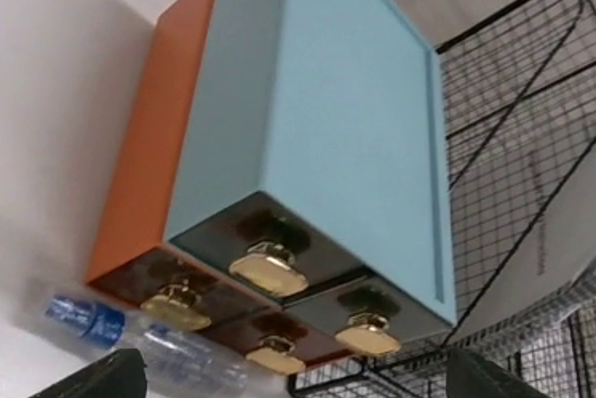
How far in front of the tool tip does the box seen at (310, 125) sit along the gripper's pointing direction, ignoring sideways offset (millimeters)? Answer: Approx. 178mm
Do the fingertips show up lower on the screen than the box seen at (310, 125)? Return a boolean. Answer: True
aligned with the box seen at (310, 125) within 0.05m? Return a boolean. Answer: False
